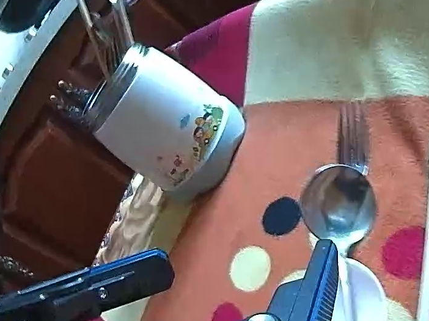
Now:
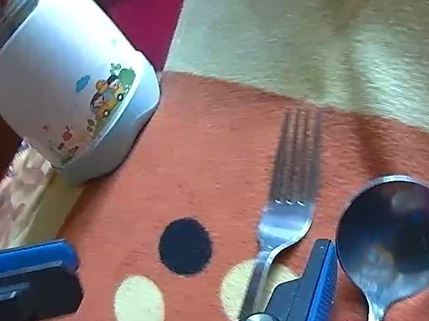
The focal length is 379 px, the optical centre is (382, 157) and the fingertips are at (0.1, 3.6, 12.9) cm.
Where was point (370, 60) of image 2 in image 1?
[387, 60]
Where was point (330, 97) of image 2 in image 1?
[367, 92]
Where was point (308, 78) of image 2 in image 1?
[351, 83]
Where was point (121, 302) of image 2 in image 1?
[235, 267]
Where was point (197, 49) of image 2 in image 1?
[267, 83]
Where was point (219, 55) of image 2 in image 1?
[284, 84]
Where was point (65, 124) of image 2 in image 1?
[175, 154]
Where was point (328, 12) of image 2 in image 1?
[353, 35]
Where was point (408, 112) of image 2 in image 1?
[418, 88]
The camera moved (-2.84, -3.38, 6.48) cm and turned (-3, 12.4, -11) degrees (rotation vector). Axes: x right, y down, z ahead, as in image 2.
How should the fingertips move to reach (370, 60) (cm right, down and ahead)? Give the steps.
In image 1: (387, 60)
Lens distortion: small
Corrected for the turn = (387, 60) rotated by (3, -12.4, 11) degrees = (325, 32)
Parallax in x = 325 - 370 = -45 px
Pixels from centre = 325 - 382 = -57 px
Depth = (focal length · move right - pixels from centre · move ahead) / parallax = (379 · (-2.84) - (-57) · 6.48) / (-45) = (-1076.36 - (-369.36)) / (-45) = -707 / (-45) = 15.7 cm
Right of the camera ≈ -0.5 cm
Down from the camera ≈ -4.2 cm
Offset = (right, down, depth) - fingertips = (-0.5, -4.2, 15.7) - (0.1, 3.6, 12.9) = (-0.6, -7.8, 2.8) cm
Between the fingers? no
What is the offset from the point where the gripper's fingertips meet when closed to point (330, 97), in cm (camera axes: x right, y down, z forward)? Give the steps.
In image 1: (367, 92)
Lens distortion: small
Corrected for the turn = (367, 92) rotated by (3, -12.4, 11) degrees = (298, 59)
Parallax in y = 59 - 97 = -38 px
Pixels from centre = 59 - 157 = -98 px
Depth = (focal length · move down - pixels from centre · move ahead) / parallax = (379 · (-3.38) - (-98) · 6.48) / (-38) = (-1281.02 - (-635.04)) / (-38) = -645.98 / (-38) = 17.0 cm
Right of the camera = (x - centre x) · depth / focal length = (330 - 382) · 17.0 / 379 = -2.3 cm
Down from the camera = (y - centre y) · depth / focal length = (97 - 157) · 17.0 / 379 = -2.7 cm
Offset = (right, down, depth) - fingertips = (-2.3, -2.7, 17.0) - (0.1, 3.6, 12.9) = (-2.4, -6.3, 4.1) cm
Between the fingers? no
